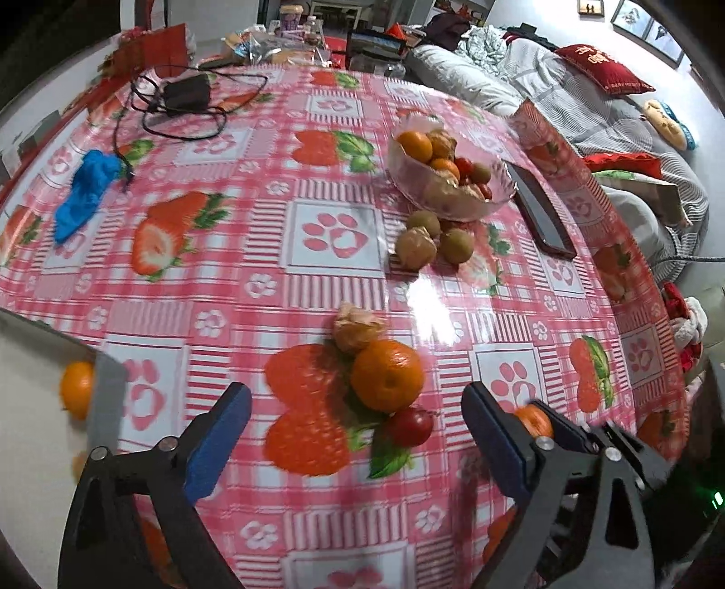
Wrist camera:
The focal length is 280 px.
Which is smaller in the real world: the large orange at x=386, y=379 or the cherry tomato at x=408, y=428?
The cherry tomato.
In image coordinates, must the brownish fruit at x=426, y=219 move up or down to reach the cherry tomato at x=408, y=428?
Down.
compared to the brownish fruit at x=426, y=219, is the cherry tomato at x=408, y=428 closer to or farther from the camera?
Closer.
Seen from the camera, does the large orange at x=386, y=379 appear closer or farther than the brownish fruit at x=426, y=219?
Closer.
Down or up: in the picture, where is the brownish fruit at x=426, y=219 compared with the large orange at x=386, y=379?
Up.
